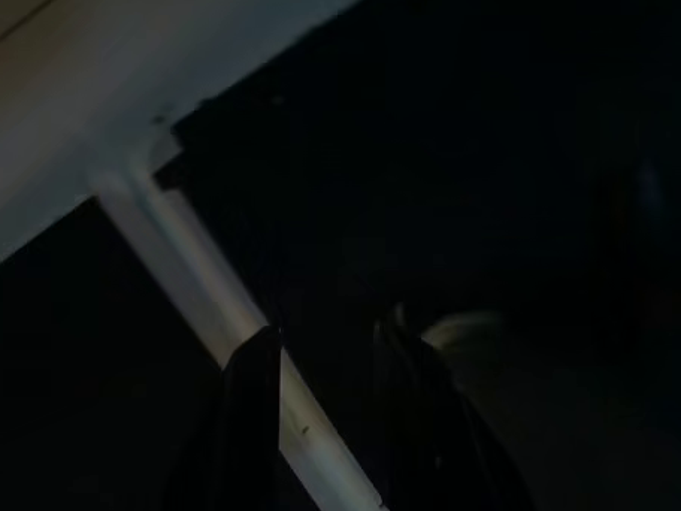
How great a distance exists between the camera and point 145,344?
0.575 m

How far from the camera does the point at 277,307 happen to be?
1.911 ft

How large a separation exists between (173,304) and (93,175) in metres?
0.144

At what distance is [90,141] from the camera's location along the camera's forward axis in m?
0.564

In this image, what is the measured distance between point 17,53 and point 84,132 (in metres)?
0.101

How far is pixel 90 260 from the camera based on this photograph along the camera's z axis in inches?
22.36

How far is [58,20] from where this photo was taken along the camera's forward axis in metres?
0.565

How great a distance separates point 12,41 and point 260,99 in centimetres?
24.6

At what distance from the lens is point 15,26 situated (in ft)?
1.853

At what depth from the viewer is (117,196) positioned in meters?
0.568

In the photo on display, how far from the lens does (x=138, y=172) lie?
56.6 cm

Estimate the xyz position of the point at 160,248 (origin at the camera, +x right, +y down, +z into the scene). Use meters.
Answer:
(-0.173, -0.006, 0.574)

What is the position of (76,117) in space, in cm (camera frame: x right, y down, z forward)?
(-25.0, -13.1, 56.4)

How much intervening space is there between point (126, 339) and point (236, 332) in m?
0.107

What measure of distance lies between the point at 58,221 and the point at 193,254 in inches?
5.23

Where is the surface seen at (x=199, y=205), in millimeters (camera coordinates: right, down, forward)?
(-134, -47, 571)

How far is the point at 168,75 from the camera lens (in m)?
0.565

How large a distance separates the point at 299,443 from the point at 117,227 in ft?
0.898
